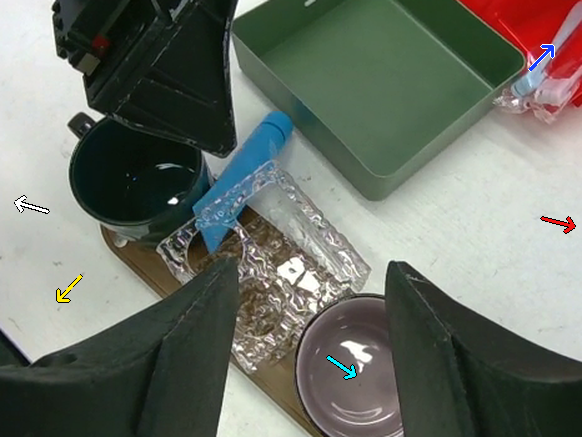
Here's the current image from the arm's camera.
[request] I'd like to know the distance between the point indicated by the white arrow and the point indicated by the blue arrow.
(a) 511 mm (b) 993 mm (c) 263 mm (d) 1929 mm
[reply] a
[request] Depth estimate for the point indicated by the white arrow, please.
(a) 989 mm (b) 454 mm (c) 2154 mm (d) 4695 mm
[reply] b
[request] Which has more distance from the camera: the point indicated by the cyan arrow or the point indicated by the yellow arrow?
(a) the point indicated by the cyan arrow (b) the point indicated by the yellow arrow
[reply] b
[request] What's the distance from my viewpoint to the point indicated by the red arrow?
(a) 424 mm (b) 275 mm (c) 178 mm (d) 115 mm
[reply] a
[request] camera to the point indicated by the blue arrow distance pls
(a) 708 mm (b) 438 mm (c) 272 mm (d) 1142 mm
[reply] b
